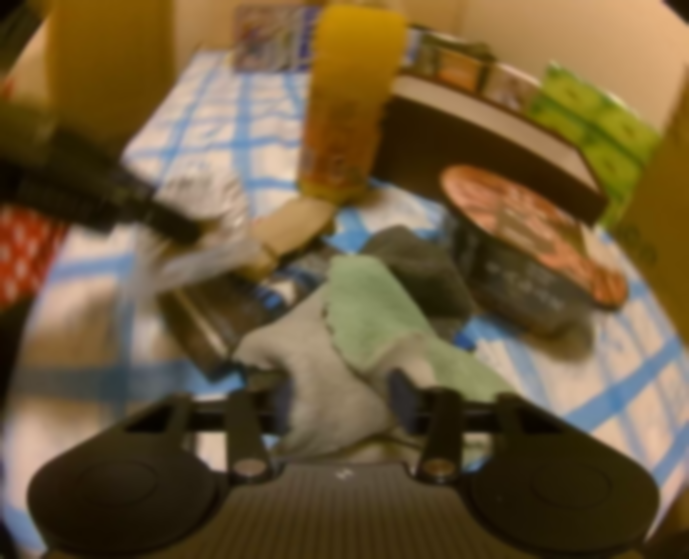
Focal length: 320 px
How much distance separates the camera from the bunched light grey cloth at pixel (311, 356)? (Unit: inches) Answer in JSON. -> {"estimate_in": 6.7}
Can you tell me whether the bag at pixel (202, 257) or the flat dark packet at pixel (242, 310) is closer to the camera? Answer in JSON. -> {"estimate": "bag"}
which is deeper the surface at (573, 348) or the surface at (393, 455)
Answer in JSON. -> {"estimate": "surface at (573, 348)"}
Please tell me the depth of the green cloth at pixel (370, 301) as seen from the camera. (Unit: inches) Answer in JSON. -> {"estimate_in": 7.5}
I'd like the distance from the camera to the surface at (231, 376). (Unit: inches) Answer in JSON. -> {"estimate_in": 8.1}
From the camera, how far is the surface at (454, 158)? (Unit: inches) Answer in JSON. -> {"estimate_in": 13.1}
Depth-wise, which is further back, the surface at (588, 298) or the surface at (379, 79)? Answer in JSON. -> {"estimate": "surface at (379, 79)"}
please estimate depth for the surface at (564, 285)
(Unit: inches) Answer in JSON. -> {"estimate_in": 8.3}
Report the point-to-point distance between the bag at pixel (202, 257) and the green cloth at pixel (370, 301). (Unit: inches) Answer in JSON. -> {"estimate_in": 4.0}
